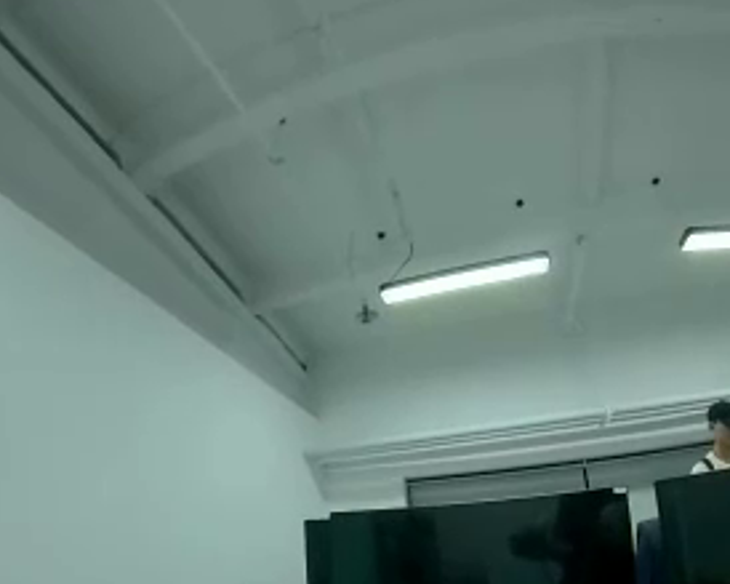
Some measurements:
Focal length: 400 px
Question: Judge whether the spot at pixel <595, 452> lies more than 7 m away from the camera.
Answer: no

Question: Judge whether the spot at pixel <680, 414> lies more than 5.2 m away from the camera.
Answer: no

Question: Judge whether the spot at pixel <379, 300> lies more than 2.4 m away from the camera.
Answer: yes

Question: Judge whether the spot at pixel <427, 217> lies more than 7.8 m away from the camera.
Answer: no

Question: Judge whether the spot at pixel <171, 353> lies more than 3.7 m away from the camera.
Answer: no

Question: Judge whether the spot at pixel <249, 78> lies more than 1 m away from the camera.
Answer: yes

